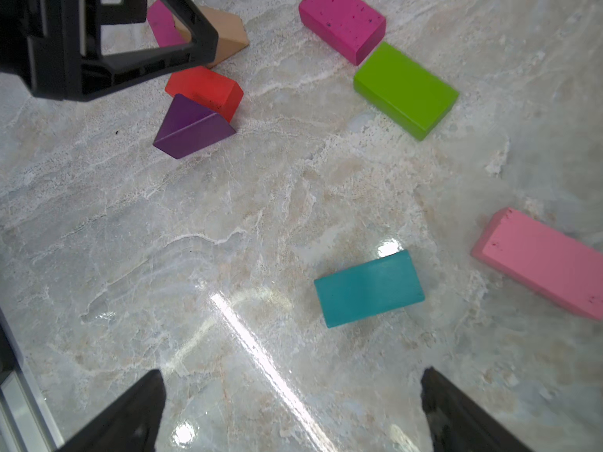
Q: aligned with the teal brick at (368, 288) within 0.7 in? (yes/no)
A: no
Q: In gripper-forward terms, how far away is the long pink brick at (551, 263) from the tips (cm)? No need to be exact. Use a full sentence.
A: Ignoring sideways offset, the long pink brick at (551, 263) is ahead of the fingertips along the tool axis by 6 cm.
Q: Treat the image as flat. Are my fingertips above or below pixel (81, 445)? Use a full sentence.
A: In the image, the fingertips are above pixel (81, 445).
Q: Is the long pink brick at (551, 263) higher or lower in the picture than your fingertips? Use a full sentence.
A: In the picture, the long pink brick at (551, 263) appears higher than the fingertips.
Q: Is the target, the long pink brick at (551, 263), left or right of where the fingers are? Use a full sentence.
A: Horizontally, the long pink brick at (551, 263) is offset from the gripper to the right.
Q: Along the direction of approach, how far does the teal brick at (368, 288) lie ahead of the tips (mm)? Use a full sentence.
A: Depth-wise, along the approach, the teal brick at (368, 288) lies in front of the fingers by 68 mm.
